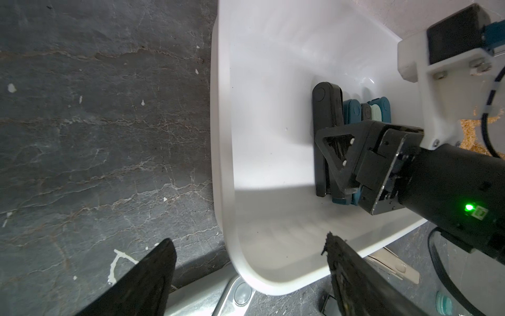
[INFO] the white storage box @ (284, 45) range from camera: 22 cm.
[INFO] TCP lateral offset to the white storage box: Right: 4 cm.
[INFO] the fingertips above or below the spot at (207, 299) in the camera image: Above.
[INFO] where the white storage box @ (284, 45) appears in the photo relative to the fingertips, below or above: Above.
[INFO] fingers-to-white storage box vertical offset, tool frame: Up: 10 cm.
